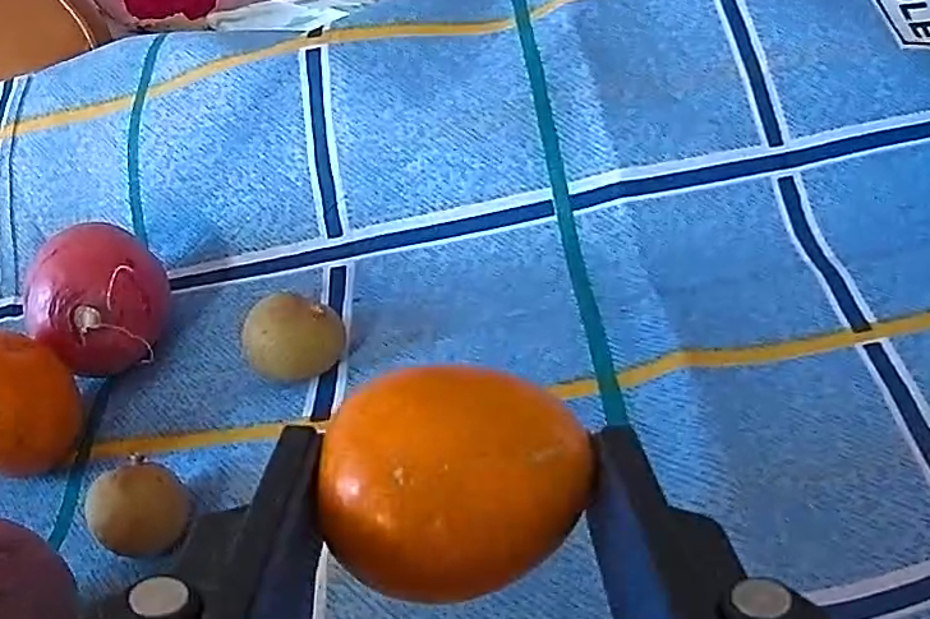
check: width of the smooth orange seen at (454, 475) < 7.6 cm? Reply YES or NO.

YES

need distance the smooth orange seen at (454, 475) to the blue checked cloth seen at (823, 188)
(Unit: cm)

about 19.8 cm

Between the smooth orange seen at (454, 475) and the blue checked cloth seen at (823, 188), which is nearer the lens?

the smooth orange

